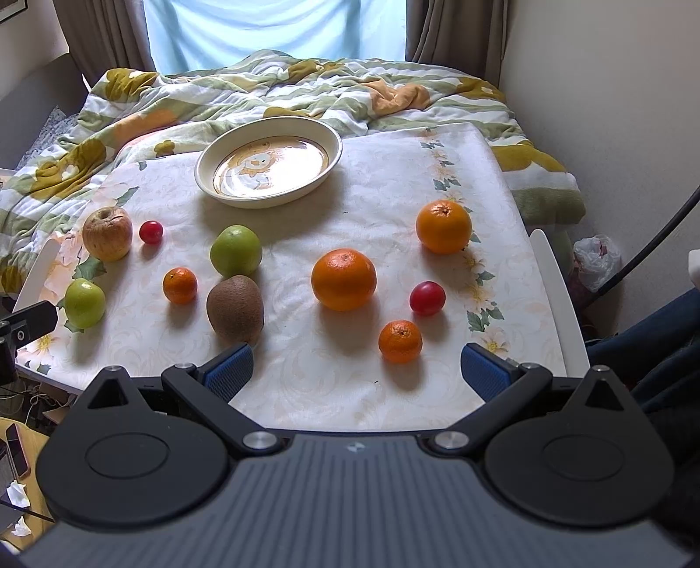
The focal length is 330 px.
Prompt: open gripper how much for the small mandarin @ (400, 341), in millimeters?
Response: 35mm

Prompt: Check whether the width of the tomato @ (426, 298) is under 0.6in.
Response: Nope

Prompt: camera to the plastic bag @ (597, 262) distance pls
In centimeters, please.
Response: 63.6cm

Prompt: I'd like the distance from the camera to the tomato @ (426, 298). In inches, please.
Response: 10.8in

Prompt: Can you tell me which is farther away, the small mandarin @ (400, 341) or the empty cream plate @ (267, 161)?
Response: The empty cream plate

